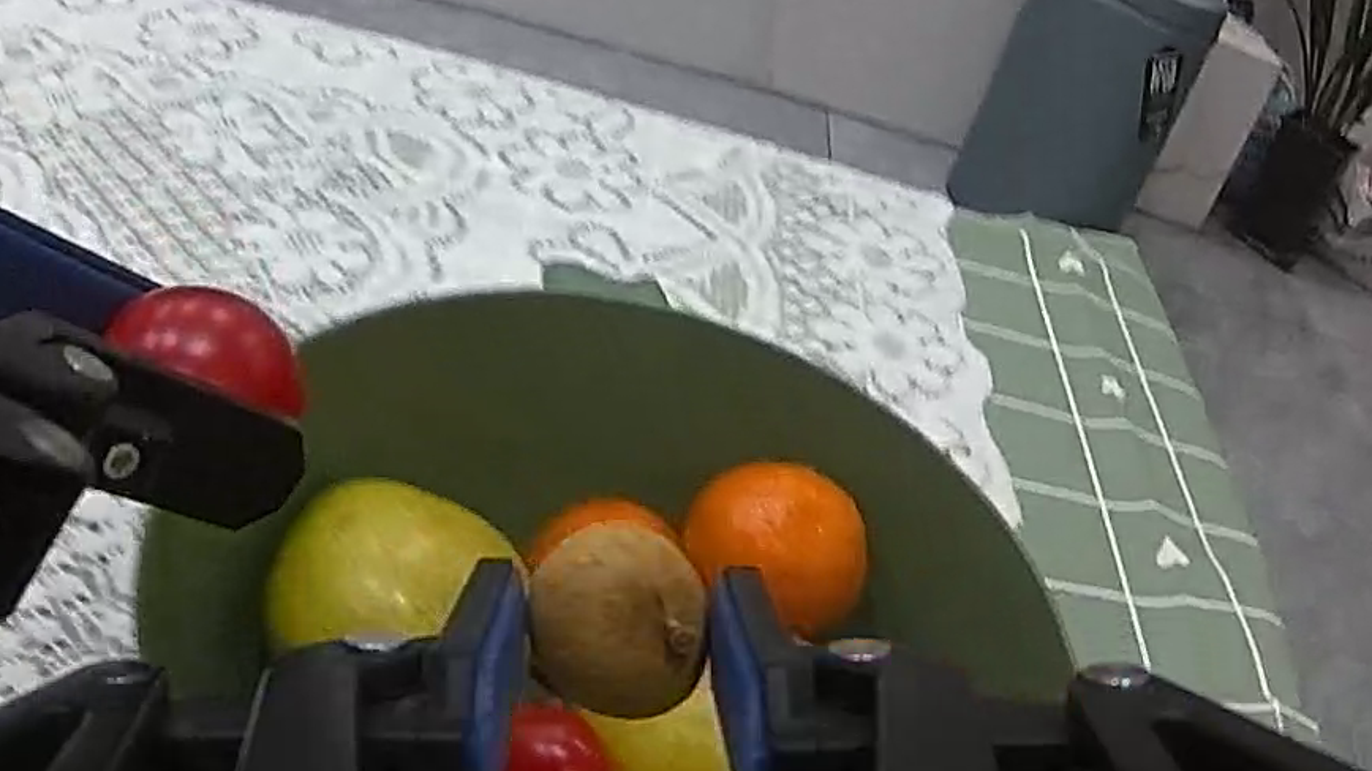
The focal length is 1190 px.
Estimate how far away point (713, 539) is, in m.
0.281
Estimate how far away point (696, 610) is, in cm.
14.4
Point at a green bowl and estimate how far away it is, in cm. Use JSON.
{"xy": [520, 408], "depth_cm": 30.5}
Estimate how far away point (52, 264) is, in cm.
16.5
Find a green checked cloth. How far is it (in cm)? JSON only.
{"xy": [1134, 530], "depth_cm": 41.4}
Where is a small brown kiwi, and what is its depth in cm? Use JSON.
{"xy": [617, 601], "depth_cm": 14.2}
